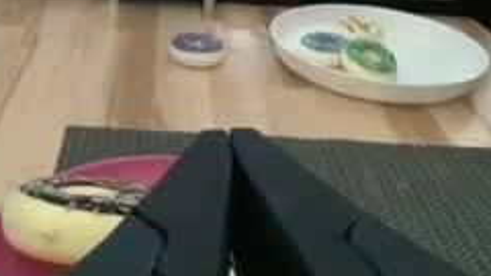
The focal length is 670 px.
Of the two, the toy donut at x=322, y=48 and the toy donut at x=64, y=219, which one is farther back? toy donut at x=322, y=48
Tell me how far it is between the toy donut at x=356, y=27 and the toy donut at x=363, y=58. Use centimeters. 7.7
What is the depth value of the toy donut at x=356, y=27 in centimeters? 65.0
